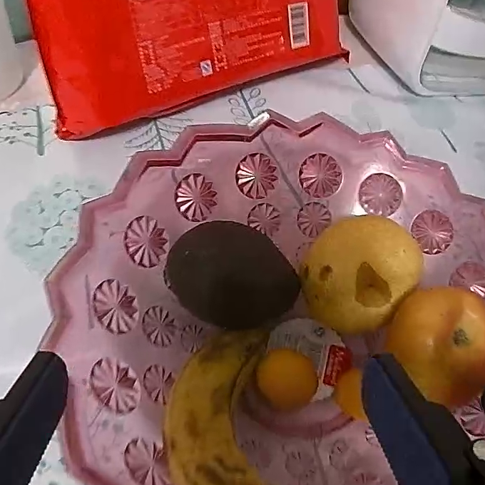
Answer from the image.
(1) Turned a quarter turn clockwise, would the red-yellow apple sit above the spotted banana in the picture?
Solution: no
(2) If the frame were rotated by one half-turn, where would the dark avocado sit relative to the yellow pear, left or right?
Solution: right
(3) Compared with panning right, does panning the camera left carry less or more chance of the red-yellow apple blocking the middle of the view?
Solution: less
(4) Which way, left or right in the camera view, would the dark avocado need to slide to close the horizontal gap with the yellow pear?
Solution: right
